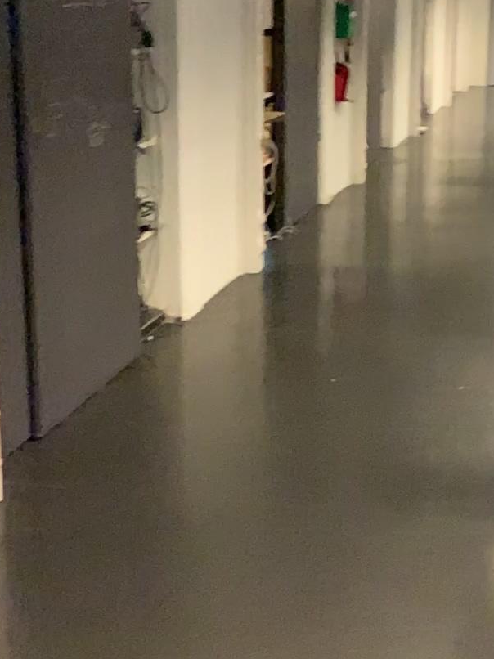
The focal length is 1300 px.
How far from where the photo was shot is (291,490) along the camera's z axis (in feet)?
13.1

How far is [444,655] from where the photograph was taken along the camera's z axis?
9.90 ft

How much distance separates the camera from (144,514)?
3843mm

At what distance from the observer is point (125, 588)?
338 centimetres

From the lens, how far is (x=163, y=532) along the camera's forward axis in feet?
12.2
